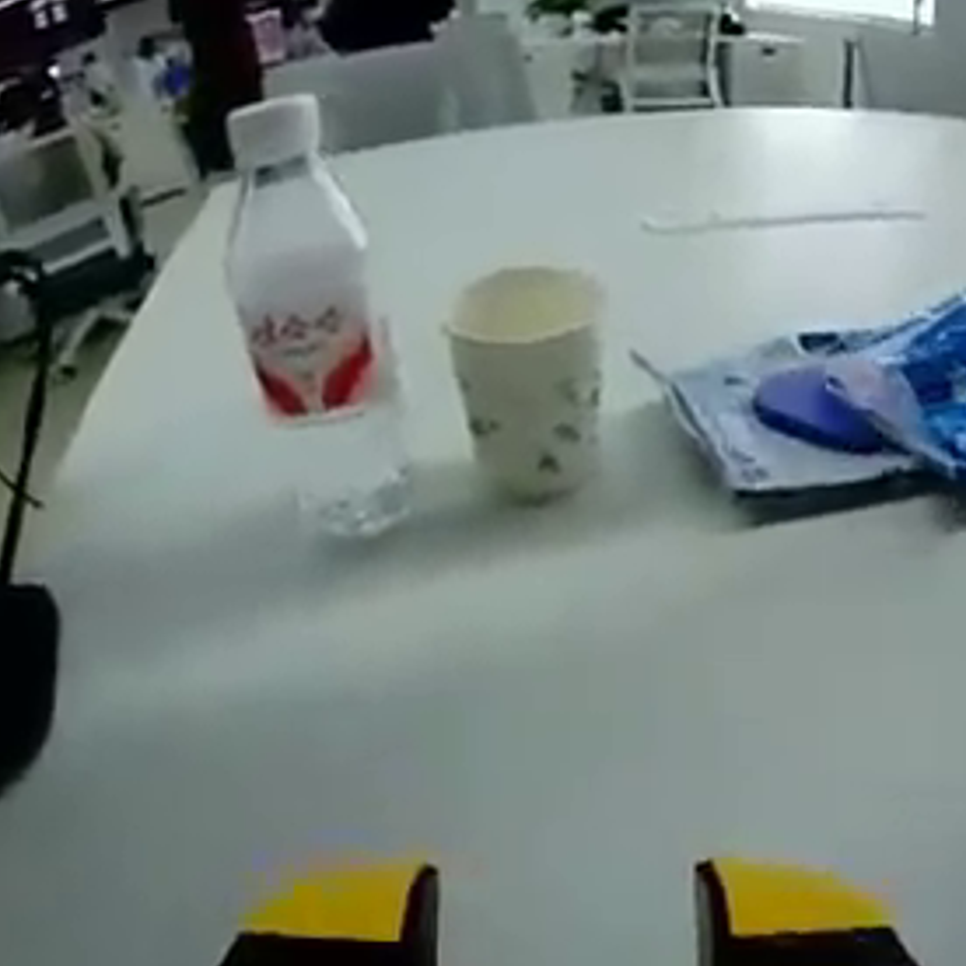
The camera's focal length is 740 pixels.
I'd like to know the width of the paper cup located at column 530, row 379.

The real width of the paper cup located at column 530, row 379 is roughly 5.4 centimeters.

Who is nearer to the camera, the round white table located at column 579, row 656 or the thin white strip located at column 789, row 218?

Comparing the round white table located at column 579, row 656 with the thin white strip located at column 789, row 218, the nearer to the camera is the round white table.

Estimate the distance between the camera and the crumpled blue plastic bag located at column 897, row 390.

The crumpled blue plastic bag located at column 897, row 390 appears at a camera distance of 28.7 centimeters.

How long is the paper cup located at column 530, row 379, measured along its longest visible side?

The true length of the paper cup located at column 530, row 379, not its pixel size, is 9.8 centimeters.

